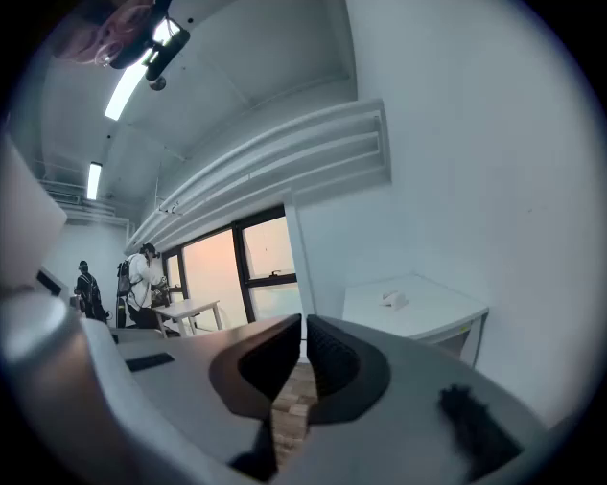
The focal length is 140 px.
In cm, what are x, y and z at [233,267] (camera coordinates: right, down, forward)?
(-102.0, 37.1, 197.6)

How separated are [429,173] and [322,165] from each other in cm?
100.2

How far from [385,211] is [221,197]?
1.848 m

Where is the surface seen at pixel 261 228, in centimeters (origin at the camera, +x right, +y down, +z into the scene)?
(-56.1, -18.5, 187.9)

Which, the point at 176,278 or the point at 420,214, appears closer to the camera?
the point at 420,214

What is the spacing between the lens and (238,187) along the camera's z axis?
154.8 cm

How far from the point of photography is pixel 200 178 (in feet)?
3.886

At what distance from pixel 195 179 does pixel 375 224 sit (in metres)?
1.774

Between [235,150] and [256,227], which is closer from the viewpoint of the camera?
[235,150]

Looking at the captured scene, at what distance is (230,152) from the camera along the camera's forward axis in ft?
3.397

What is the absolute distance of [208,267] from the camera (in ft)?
7.123

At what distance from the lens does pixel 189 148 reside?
5.861 ft

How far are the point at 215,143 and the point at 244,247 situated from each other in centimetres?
156.0

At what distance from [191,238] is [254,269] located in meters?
1.462

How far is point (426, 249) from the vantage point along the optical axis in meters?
0.793

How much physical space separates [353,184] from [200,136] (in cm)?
234.9

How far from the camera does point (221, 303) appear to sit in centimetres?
204.1

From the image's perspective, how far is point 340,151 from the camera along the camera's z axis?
4.131 feet

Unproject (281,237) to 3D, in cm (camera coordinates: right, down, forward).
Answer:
(-27.2, -6.5, 177.3)

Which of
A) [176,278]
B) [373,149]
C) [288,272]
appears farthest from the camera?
[176,278]

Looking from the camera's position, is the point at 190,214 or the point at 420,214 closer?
the point at 420,214

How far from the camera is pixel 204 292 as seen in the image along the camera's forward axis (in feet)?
7.207

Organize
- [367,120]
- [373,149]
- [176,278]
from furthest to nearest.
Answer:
[176,278], [373,149], [367,120]
